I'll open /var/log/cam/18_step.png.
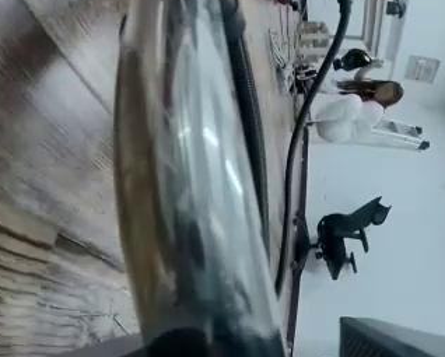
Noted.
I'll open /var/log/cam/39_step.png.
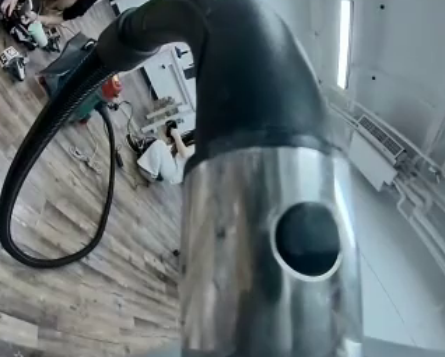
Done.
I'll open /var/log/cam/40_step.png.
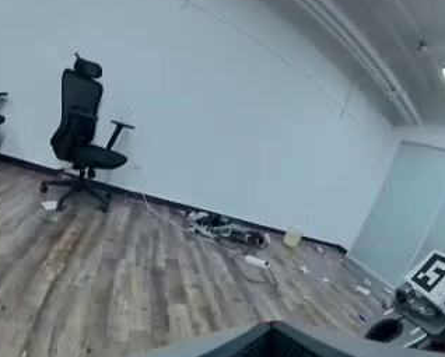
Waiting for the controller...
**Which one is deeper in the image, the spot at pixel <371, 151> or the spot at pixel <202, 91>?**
spot at pixel <371, 151>

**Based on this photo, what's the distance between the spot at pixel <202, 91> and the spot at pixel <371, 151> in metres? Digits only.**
2.8

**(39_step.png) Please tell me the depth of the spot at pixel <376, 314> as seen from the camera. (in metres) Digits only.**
1.6

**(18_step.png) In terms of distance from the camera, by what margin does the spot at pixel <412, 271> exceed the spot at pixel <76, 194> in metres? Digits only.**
1.4

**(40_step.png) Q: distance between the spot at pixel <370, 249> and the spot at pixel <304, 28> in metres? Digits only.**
3.5

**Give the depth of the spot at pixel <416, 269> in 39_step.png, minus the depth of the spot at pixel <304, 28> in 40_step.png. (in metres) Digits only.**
-0.7

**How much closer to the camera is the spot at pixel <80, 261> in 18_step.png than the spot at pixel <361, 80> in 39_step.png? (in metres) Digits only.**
2.7

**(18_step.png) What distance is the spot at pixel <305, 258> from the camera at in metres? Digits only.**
1.8

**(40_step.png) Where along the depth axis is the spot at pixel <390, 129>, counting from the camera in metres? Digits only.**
3.1

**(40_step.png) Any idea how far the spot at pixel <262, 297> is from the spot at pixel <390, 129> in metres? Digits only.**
3.8

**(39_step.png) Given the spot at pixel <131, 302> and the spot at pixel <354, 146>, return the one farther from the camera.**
spot at pixel <354, 146>

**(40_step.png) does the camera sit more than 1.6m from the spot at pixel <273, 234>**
yes

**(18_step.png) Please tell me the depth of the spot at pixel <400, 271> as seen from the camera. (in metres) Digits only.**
1.6

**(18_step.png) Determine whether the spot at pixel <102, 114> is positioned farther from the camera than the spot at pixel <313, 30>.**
no

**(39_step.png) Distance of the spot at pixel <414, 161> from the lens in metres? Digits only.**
2.1

